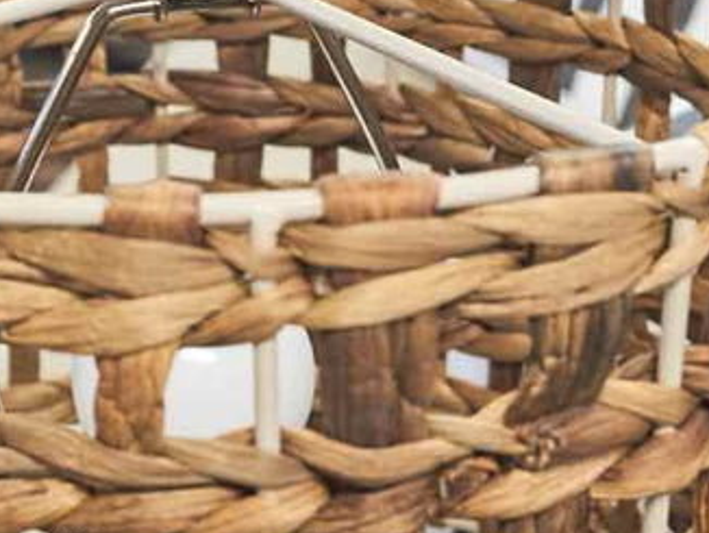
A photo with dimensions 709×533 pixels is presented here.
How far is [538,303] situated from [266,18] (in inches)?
16.5

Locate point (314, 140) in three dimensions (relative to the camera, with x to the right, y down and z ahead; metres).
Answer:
(-0.02, -0.05, 0.76)

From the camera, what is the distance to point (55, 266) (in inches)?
13.5

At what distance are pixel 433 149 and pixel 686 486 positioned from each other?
376 mm

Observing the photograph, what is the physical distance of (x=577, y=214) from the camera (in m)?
0.35

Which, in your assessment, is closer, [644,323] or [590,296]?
[590,296]

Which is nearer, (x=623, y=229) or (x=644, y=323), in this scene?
(x=623, y=229)

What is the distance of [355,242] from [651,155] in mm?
56

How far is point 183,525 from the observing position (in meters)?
0.36

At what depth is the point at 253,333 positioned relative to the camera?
0.35 metres

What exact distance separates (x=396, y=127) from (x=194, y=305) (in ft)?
1.37

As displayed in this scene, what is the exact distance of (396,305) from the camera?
35cm

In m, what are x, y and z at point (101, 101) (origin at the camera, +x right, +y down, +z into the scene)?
(-0.10, -0.06, 0.76)

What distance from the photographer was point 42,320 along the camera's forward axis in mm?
346

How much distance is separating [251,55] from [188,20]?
3 cm

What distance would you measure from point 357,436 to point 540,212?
0.05m

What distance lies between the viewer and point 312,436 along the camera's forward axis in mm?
359

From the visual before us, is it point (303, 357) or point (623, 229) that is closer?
point (623, 229)

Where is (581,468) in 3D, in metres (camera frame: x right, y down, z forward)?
(0.04, 0.04, 0.38)

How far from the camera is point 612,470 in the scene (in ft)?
1.25

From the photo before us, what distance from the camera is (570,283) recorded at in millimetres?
357
